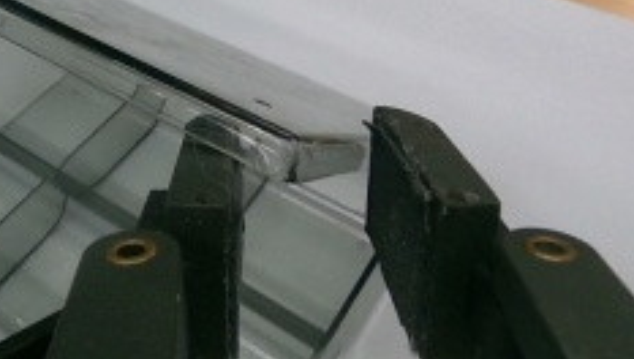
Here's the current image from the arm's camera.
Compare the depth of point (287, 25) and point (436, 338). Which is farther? Point (287, 25)
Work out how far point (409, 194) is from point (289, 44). 0.221 m
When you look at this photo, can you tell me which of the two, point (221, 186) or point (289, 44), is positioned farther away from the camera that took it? Point (289, 44)
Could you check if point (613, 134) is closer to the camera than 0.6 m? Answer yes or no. Yes
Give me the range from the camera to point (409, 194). 0.083 m
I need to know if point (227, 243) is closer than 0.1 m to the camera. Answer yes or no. Yes
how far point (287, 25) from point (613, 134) 0.158 m
